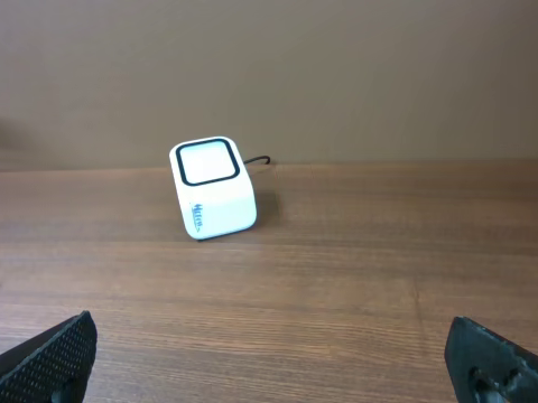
> How much jaw opening does the scanner located at x=213, y=188 require?
(a) 43 millimetres
(b) 178 millimetres
(c) 87 millimetres
c
